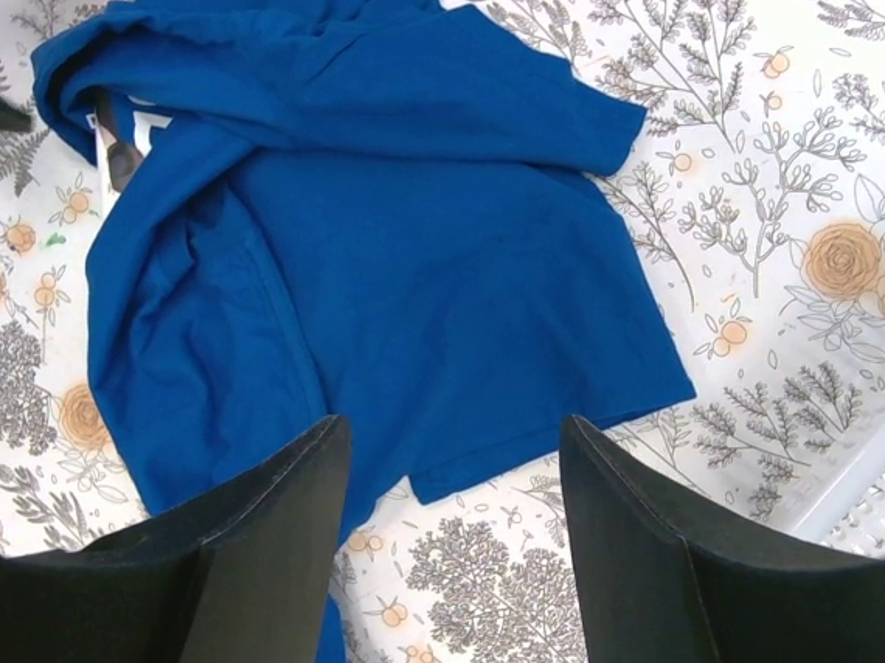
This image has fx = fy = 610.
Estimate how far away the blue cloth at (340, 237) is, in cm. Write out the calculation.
Actual size: about 26.3 cm
Opposite edges: (90, 285), (597, 189)
Size in the image = sqrt((597 - 90)^2 + (285 - 189)^2) = 516 px
Depth = focal length * actual size / size in the image = 610 * 26.3 / 516 = 31.1 cm
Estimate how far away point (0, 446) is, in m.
0.373
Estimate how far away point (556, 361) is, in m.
0.318
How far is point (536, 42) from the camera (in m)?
0.327
